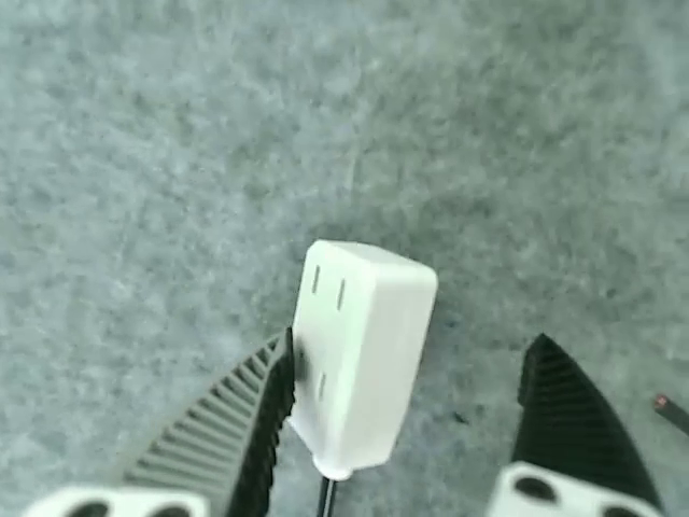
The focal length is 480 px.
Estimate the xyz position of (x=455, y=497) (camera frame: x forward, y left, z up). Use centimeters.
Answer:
(14.7, -3.4, -7.2)

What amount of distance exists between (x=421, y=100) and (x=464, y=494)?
0.377 feet

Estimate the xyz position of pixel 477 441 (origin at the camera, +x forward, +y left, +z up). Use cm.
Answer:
(14.4, -4.0, -5.4)

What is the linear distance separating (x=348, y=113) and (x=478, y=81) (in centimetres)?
3.4

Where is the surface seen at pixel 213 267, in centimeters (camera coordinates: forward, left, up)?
(12.7, 3.4, -0.2)

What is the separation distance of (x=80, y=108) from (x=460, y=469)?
142 millimetres

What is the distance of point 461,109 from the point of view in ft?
0.408

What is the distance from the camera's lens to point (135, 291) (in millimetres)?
127

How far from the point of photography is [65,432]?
0.435 ft

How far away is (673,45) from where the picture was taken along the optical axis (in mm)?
126

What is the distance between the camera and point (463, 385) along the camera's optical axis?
14.0 cm

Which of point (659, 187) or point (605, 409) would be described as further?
point (659, 187)

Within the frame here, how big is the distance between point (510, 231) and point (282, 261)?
0.062 m

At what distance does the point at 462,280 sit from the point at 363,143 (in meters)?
0.046

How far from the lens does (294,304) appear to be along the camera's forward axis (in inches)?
5.15

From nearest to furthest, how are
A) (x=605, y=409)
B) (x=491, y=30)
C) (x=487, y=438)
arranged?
(x=605, y=409) < (x=491, y=30) < (x=487, y=438)

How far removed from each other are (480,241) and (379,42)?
0.057 m

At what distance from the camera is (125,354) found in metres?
0.130

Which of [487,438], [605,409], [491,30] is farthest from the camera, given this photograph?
[487,438]

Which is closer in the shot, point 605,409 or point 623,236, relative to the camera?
point 605,409

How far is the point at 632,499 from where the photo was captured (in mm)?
73

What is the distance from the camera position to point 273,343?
0.382 ft
